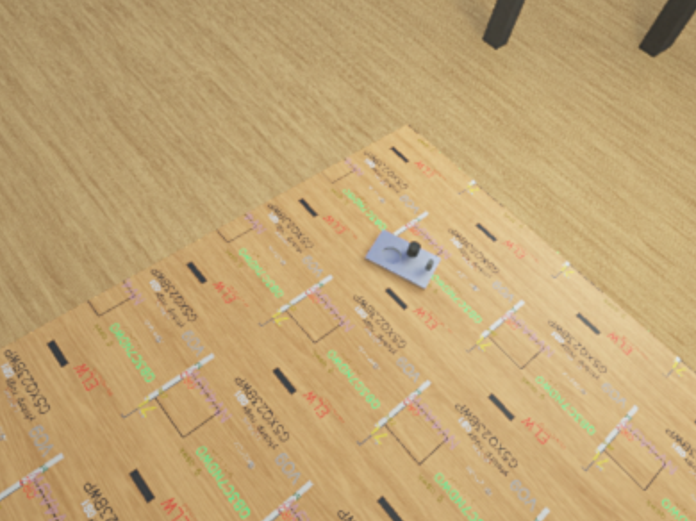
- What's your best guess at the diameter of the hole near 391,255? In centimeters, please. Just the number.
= 3.1
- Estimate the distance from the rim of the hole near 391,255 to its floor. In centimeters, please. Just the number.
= 0.6
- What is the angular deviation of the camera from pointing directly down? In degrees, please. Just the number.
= 34
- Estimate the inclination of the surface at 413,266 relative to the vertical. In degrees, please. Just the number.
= 89
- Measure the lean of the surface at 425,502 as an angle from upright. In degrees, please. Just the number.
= 90
